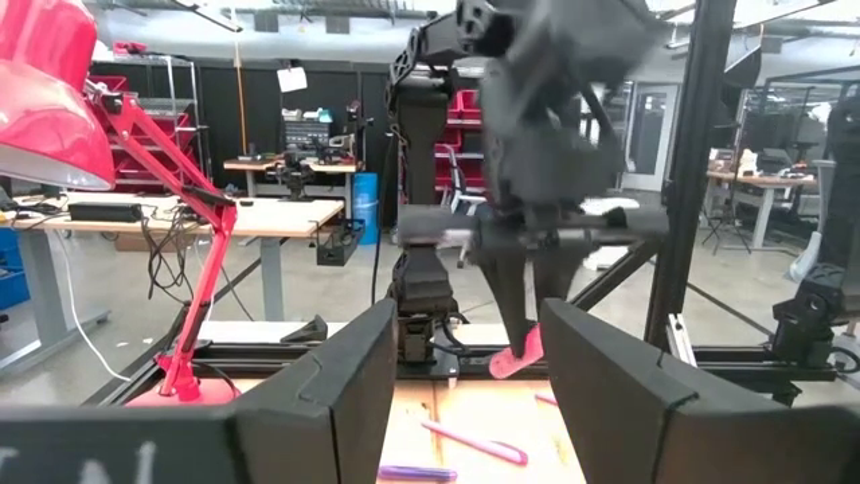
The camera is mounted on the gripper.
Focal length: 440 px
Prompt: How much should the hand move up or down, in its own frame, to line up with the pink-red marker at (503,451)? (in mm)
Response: 332 down

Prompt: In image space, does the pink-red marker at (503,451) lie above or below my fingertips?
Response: below

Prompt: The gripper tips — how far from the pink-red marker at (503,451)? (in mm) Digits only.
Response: 445

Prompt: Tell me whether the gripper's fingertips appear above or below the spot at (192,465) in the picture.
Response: above

